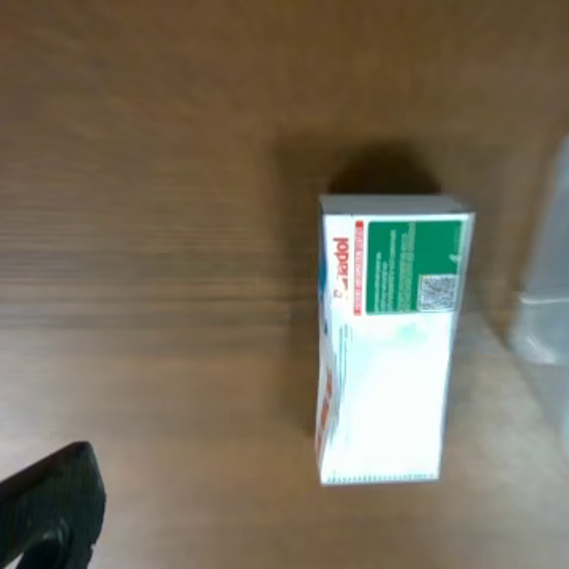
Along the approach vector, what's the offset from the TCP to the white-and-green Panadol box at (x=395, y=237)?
91 millimetres
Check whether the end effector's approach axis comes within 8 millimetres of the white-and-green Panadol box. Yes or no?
No
